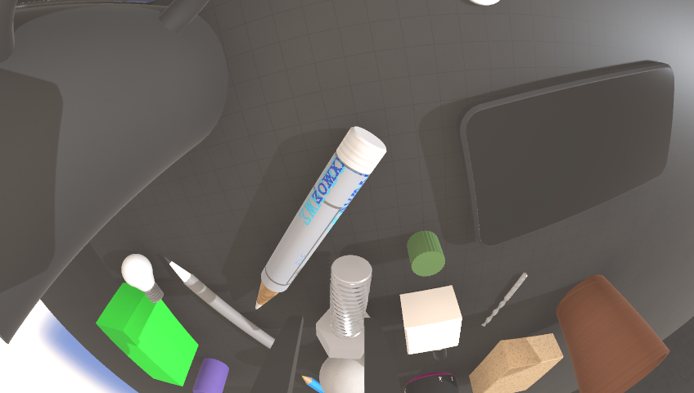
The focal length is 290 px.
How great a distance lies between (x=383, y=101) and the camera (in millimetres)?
108

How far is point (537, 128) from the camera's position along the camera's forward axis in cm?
10.1

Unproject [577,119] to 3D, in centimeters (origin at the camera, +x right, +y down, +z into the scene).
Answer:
(10.4, -3.5, 9.7)

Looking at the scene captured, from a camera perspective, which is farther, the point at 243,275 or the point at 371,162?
the point at 243,275

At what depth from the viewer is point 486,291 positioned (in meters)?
0.162

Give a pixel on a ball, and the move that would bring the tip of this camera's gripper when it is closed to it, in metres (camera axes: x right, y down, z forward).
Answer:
(342, 375), offset (0.003, 0.063, 0.043)

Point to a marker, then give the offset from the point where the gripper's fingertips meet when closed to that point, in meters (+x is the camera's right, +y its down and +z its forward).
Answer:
[321,210], offset (-0.004, -0.051, -0.008)

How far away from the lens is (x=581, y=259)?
0.493ft

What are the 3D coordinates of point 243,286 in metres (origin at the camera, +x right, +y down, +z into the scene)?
(-0.064, 0.056, 0.164)

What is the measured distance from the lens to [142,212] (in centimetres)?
13.9

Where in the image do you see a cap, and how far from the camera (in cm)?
(425, 253), 12.5 cm

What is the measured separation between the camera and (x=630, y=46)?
0.080 metres

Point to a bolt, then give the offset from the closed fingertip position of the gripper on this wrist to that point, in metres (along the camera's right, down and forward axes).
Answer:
(346, 309), offset (0.006, -0.001, 0.010)

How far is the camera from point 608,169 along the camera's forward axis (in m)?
0.107

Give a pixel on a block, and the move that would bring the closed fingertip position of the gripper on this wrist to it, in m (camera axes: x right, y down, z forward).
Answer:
(430, 319), offset (0.052, 0.010, 0.017)

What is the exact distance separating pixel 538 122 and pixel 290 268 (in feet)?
0.429

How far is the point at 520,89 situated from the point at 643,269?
0.247m

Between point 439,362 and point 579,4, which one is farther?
point 439,362

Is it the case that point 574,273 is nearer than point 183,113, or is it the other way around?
point 183,113

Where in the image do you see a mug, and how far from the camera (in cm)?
[92, 125], 4.0 cm

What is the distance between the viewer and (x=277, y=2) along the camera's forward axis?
8.9 cm

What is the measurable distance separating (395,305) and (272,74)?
0.481 ft

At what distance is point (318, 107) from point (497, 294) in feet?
0.523
